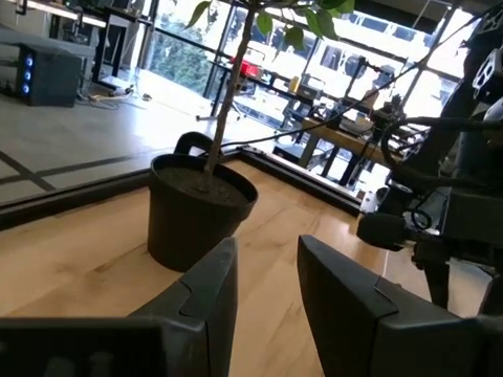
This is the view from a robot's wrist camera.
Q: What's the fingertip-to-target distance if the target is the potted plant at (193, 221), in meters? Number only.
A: 0.227
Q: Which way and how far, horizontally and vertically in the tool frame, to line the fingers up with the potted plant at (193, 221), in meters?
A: 0.051 to the left, 0.084 down
